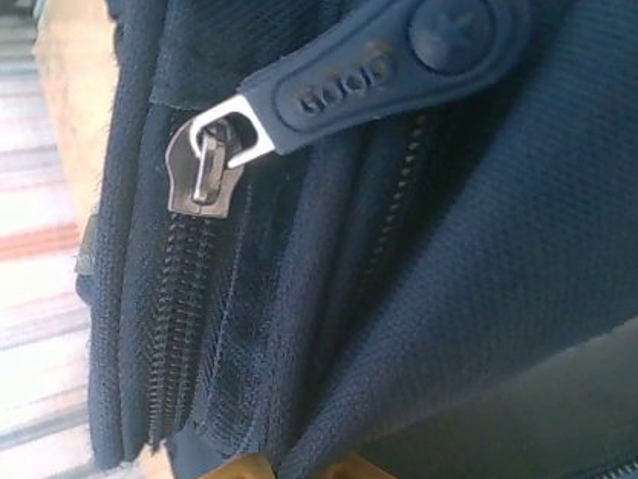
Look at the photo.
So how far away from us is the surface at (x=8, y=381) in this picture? 66.0 centimetres
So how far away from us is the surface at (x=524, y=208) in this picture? 6.8 centimetres
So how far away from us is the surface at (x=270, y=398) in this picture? 8.5 centimetres
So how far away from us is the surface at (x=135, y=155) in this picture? 8.4 centimetres
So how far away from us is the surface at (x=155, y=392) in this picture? 9.6 centimetres
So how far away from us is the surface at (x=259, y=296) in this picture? 8.9 centimetres
